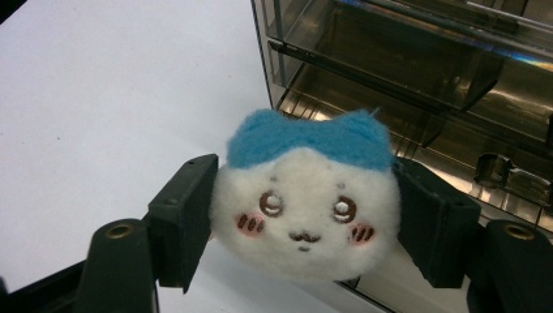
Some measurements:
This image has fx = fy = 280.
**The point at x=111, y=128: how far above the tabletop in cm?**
0.0

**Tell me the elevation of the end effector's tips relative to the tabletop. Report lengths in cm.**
5.4

